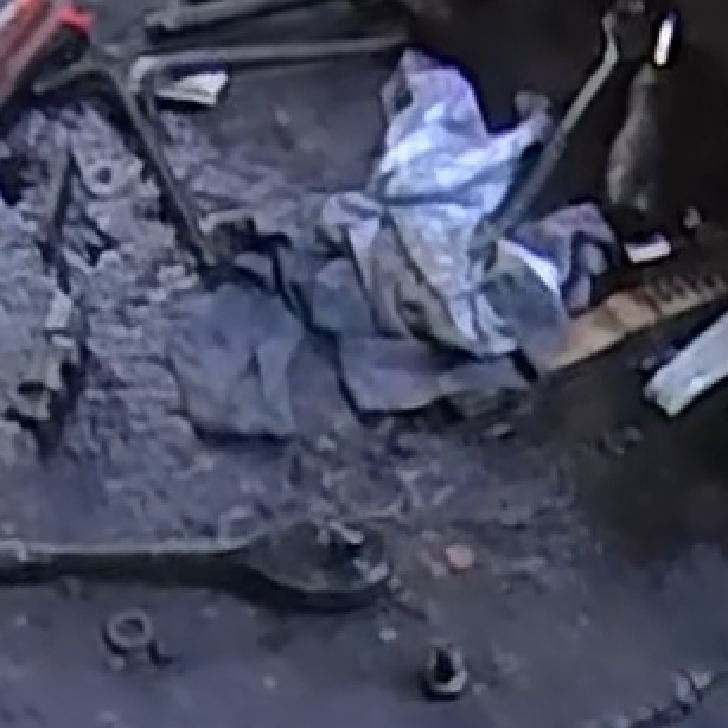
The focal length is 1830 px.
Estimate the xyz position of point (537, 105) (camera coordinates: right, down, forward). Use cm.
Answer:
(10.1, -14.9, 107.5)

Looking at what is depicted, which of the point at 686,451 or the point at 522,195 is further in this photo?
the point at 522,195

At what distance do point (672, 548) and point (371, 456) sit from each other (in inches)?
6.15

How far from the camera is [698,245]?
38.19 inches

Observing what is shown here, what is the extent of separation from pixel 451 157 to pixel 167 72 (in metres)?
0.188

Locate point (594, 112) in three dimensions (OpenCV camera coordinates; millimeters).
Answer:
(132, -144, 1058)

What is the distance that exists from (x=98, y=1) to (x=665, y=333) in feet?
1.386

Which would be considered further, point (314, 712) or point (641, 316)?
point (641, 316)

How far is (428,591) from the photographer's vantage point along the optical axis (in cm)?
84.9

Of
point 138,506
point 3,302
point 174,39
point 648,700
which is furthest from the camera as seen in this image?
point 174,39

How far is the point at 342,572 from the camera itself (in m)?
0.844

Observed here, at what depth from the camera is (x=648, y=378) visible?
91.2 centimetres

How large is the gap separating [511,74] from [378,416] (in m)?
0.298

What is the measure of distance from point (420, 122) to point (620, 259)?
15.4cm

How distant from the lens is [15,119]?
1068 millimetres

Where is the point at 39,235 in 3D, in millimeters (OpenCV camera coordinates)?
(-174, -68, 1021)

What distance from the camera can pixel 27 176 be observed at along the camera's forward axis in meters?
1.050

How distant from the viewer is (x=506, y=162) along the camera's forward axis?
1021mm

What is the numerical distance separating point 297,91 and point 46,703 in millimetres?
428

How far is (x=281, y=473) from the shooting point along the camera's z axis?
0.900m

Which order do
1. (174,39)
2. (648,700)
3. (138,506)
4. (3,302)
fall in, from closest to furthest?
(648,700) < (138,506) < (3,302) < (174,39)

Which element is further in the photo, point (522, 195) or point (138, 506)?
point (522, 195)

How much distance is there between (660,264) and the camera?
967 mm
